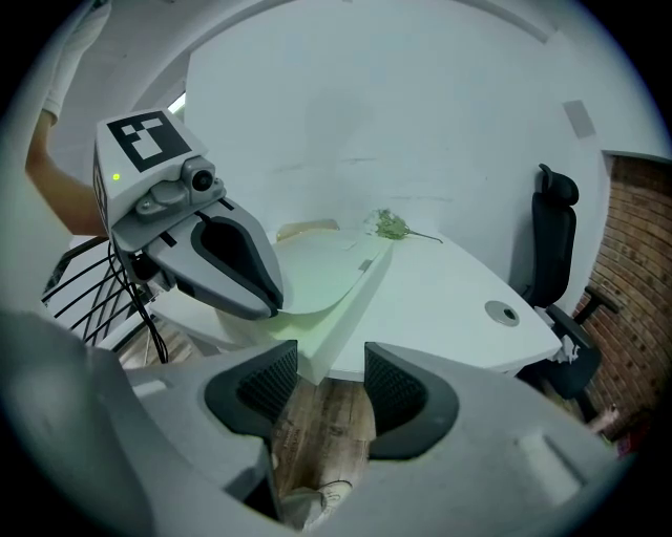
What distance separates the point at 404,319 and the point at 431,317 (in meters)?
0.042

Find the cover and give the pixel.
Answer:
[314,280]

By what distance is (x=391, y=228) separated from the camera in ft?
1.665

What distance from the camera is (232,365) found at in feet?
0.203

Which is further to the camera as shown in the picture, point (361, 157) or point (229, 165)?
point (229, 165)

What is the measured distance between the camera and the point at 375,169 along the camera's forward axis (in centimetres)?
54.3

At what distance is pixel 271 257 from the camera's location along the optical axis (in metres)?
0.141

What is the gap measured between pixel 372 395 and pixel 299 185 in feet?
2.267

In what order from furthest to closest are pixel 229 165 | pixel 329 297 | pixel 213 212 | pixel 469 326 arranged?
pixel 229 165 > pixel 469 326 > pixel 329 297 > pixel 213 212

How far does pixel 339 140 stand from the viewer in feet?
1.672

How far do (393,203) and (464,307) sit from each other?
1.619 feet

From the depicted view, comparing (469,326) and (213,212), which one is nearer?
(213,212)

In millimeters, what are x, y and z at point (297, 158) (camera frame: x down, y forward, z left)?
(-433, 558, 153)

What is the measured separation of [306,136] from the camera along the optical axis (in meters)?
0.515

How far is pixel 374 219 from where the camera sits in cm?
51.8

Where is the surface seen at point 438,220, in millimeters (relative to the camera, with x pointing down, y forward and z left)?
(-194, 591, -435)

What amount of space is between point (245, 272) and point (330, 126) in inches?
25.69

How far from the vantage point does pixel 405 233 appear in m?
0.522
